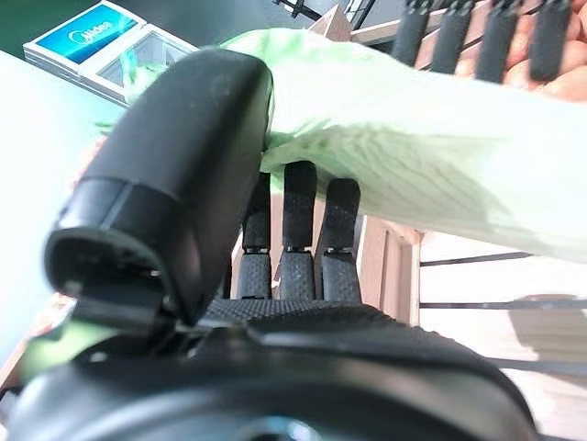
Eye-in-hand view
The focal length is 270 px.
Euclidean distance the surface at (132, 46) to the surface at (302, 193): 143 cm
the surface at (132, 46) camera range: 120 cm
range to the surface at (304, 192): 12 cm
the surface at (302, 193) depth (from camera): 12 cm
